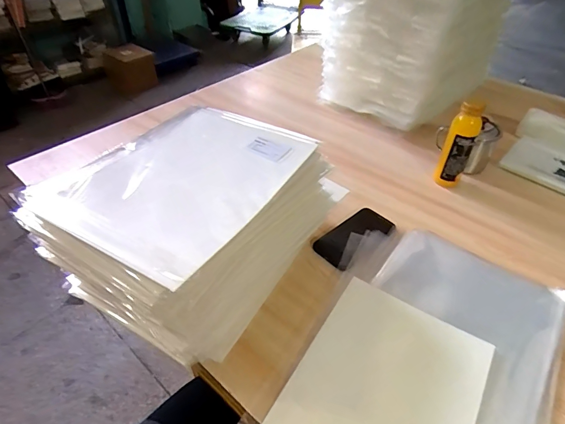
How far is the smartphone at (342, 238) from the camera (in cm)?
66.1
